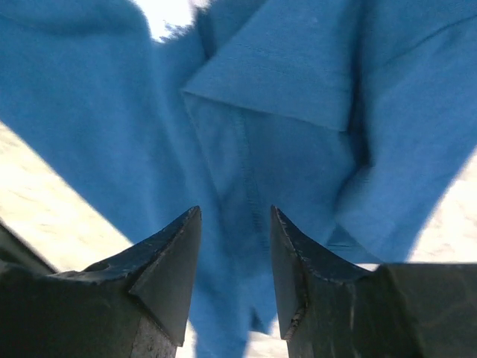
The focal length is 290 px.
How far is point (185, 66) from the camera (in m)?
0.137
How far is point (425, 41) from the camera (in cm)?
10.7
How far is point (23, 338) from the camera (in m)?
0.037
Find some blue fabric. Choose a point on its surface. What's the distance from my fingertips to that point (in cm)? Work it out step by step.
Where the fingertips would meet: at (233, 214), depth ≈ 14.9 cm
Blue fabric: at (329, 111), depth ≈ 14.3 cm
Forward = object depth − fingertip depth = 14.3 − 14.9 = -0.6 cm
Right of the fingertips ≈ 4.7 cm
Down from the fingertips ≈ -5.1 cm
Total distance = √(forward² + right² + down²) = √((-0.6)² + 4.7² + (-5.1)²) = 7.0 cm
